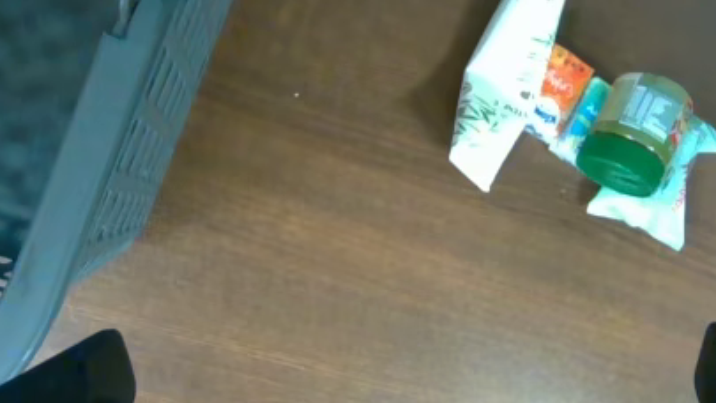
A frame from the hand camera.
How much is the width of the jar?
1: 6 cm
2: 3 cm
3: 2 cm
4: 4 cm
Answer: 1
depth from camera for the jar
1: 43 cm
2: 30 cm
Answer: 1
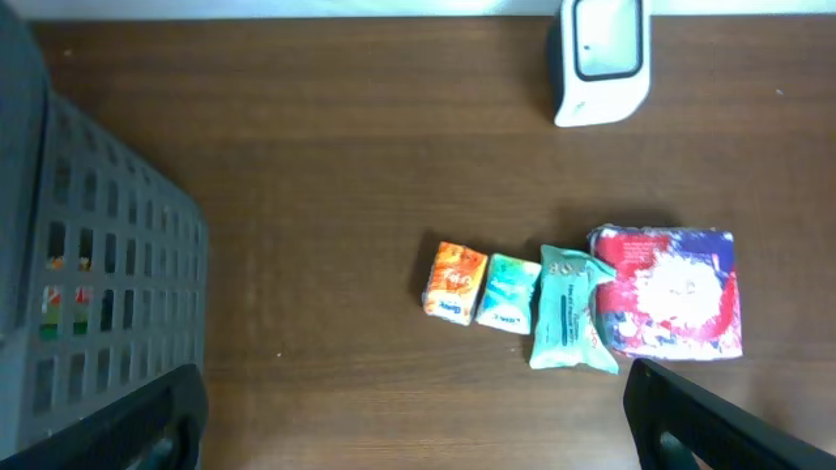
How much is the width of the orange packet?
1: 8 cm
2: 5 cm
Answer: 2
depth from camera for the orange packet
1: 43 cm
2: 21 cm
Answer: 1
